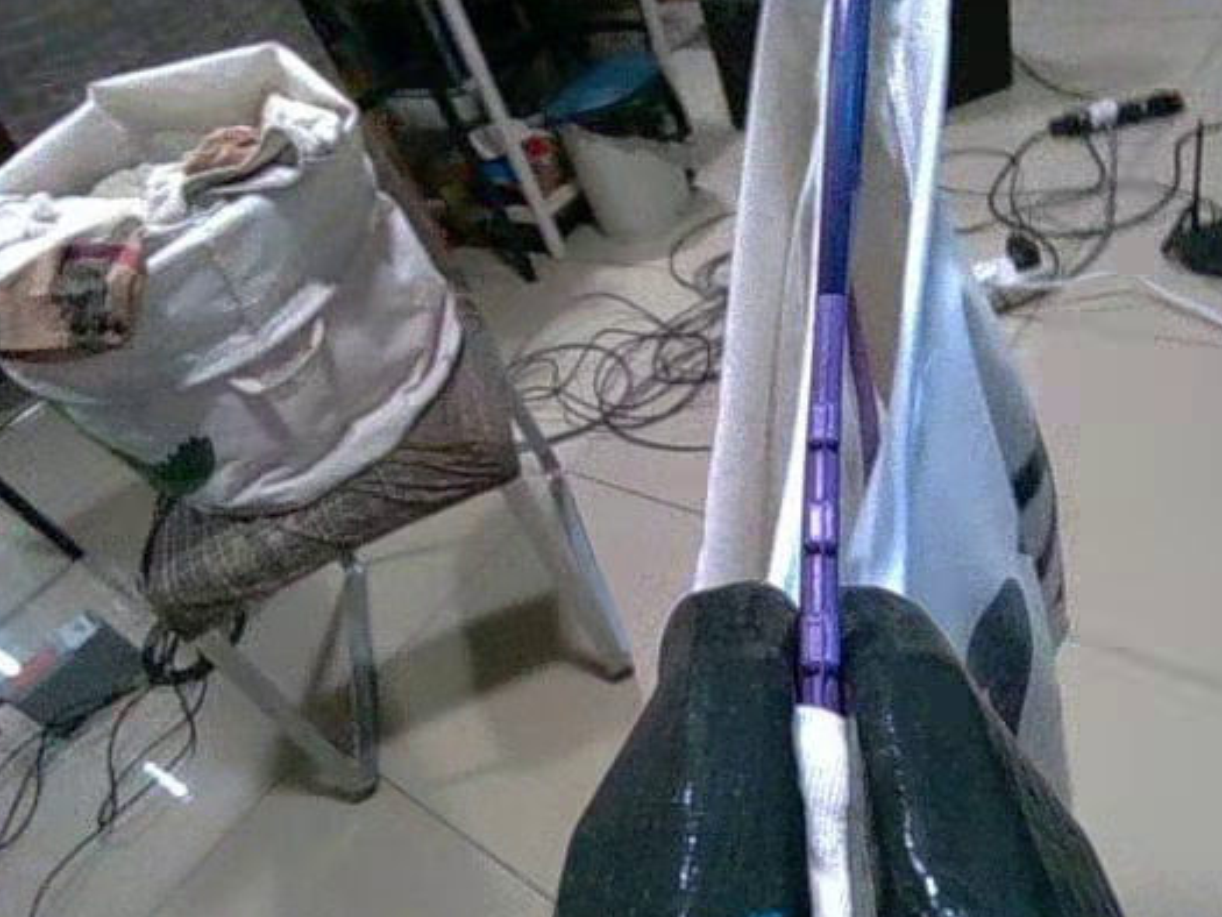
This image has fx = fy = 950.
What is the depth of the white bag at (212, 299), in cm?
89.5
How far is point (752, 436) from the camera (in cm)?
15.6
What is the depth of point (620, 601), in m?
1.238
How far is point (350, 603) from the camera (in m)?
1.339
